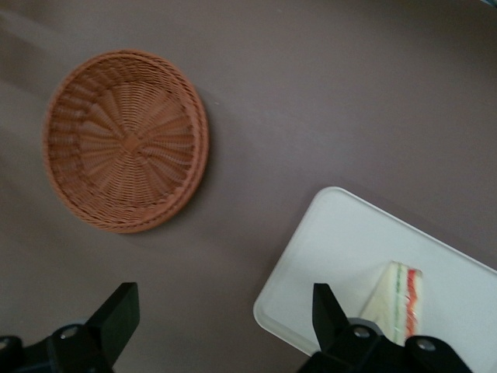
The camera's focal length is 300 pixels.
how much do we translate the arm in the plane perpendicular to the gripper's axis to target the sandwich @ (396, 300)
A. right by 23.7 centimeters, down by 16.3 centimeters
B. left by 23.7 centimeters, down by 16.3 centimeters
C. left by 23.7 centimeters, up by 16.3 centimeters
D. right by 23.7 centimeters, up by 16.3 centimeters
A
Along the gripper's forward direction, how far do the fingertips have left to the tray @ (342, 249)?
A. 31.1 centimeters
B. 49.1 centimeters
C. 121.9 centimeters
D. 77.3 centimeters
A
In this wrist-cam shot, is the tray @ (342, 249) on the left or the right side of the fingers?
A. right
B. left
A
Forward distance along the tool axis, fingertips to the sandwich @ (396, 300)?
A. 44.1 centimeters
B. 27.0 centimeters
B
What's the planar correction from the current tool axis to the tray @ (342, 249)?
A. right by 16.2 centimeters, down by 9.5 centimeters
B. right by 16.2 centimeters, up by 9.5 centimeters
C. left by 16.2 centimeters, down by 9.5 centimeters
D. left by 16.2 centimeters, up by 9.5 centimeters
A
